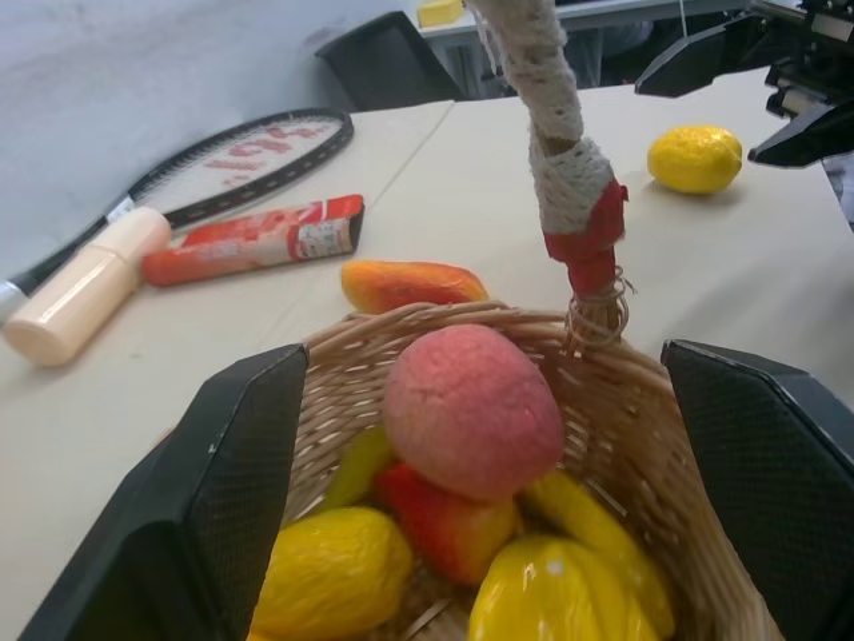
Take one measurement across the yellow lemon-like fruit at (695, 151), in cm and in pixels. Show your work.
Real span ≈ 5.0 cm
Endpoints: (695, 126), (695, 194)
Apparent span = 194 - 126 = 68 px
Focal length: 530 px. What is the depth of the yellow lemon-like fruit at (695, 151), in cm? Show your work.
Depth = focal length × real span / apparent span = 530 × 5.0 / 68 = 39.0 cm
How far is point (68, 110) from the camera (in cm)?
58.3
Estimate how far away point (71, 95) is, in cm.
58.5
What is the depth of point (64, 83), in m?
0.579
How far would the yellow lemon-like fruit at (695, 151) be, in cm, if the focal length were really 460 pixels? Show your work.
Depth = focal length × real span / apparent span = 460 × 5.0 / 68 = 33.8 cm
